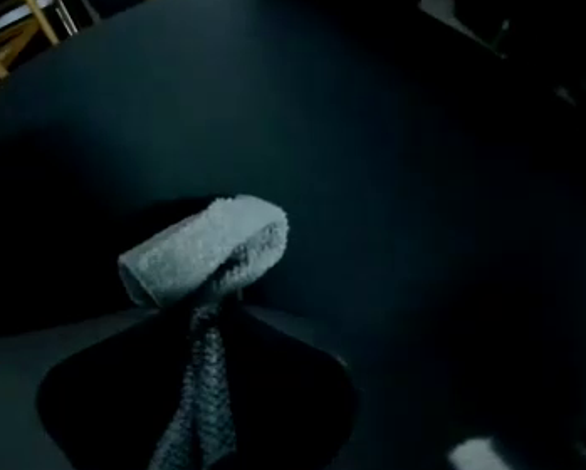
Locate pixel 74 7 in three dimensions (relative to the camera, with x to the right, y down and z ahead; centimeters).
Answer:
(-52.4, -57.4, 31.5)

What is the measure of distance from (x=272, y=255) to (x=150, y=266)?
0.05 meters

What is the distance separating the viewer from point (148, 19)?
140 mm

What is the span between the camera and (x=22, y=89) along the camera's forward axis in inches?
4.08

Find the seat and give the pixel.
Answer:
[408, 146]

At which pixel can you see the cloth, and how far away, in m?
(212,242), 0.101 m

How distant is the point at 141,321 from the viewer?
0.243 ft

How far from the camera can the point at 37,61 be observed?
0.358 feet

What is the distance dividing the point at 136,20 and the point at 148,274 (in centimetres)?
21.4

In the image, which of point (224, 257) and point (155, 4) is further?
point (155, 4)

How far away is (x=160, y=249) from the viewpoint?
0.09 metres

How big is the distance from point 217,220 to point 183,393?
7.3 cm

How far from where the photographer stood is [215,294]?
105 mm

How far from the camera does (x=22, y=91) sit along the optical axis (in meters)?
0.10

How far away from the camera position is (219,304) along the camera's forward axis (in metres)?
0.11

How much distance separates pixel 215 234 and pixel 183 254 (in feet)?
0.05

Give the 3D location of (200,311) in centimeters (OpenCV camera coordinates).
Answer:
(-3.7, 3.3, 10.4)

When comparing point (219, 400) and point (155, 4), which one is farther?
point (155, 4)

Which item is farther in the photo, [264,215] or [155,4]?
[155,4]
